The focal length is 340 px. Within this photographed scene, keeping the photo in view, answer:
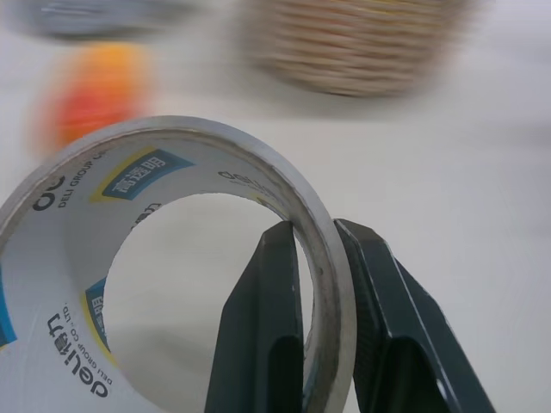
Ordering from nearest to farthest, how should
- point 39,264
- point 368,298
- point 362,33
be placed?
point 368,298, point 39,264, point 362,33

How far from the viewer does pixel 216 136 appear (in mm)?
76

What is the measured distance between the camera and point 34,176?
81 mm

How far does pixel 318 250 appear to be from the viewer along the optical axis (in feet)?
0.24

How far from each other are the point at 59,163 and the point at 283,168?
0.05 meters

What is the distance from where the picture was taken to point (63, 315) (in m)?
0.10

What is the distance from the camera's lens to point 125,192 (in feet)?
0.33

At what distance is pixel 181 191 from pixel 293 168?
1.95 inches

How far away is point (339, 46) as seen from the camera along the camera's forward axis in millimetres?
239

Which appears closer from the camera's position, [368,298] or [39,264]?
[368,298]

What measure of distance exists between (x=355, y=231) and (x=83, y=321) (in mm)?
87

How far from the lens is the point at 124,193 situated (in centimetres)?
10.0

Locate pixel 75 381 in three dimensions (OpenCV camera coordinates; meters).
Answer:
(-0.056, 0.049, 0.094)

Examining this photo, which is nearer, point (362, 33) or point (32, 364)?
point (32, 364)

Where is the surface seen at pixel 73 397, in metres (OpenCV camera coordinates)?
(-0.055, 0.052, 0.092)

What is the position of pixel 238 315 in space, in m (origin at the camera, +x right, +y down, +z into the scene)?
(-0.007, 0.020, 0.062)

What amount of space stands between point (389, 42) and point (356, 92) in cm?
4.3

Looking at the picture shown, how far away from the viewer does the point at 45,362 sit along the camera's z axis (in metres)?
0.09

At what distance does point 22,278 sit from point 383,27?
9.21 inches

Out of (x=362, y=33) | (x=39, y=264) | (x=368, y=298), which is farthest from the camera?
(x=362, y=33)

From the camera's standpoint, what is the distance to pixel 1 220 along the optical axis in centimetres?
7.9

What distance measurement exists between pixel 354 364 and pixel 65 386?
0.261 ft
